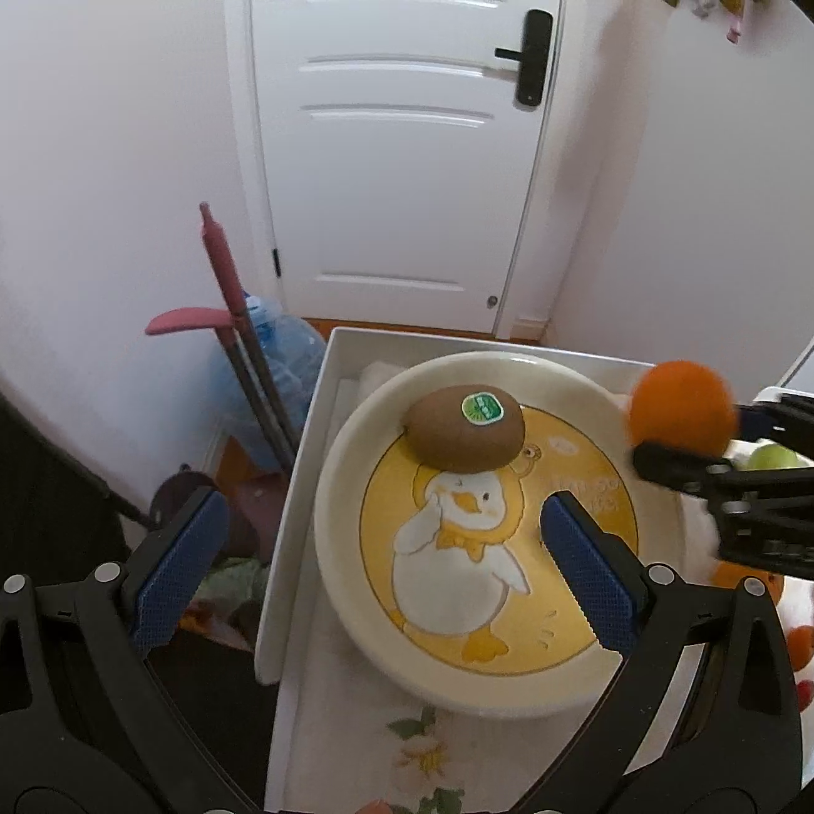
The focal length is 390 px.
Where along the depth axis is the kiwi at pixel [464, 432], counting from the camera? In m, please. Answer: 0.182m
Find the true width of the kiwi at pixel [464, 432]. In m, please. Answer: 0.064m
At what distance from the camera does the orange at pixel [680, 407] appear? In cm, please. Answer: 13.5cm
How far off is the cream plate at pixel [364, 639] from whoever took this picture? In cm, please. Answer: 12.3cm
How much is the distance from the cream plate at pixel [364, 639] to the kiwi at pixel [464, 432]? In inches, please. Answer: 4.1in
